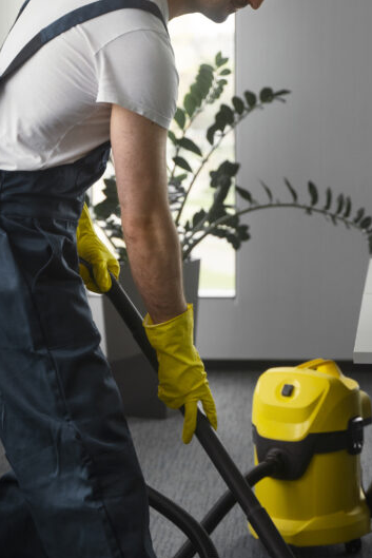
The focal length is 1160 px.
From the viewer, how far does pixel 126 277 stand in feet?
13.5

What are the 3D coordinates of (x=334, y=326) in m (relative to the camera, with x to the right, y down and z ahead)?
(0.60, 0.19, 4.70)

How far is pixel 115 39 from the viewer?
1739 millimetres

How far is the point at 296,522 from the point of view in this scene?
2.80 m

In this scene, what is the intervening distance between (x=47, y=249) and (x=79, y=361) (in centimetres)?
18

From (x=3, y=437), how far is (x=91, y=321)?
9.3 inches

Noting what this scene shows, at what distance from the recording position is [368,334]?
2293 mm

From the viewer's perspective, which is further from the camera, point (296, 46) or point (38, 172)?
point (296, 46)

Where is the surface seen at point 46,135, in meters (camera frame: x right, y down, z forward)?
(-0.22, -0.23, 1.84)

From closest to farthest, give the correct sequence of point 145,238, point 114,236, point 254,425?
point 145,238 < point 254,425 < point 114,236

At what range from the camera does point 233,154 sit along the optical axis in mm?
4672

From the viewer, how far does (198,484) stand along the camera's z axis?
340 cm

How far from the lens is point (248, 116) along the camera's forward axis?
4.63m

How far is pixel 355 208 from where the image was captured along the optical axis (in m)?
4.63

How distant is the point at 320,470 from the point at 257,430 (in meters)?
0.19

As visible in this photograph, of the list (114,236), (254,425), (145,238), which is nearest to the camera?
(145,238)

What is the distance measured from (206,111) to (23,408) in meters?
3.06

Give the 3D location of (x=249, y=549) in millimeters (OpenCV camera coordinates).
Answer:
(160, 682, 2906)

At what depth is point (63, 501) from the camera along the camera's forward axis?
183cm

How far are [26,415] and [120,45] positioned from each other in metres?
0.59

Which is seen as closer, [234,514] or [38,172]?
[38,172]

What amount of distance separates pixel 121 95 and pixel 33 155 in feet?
0.66
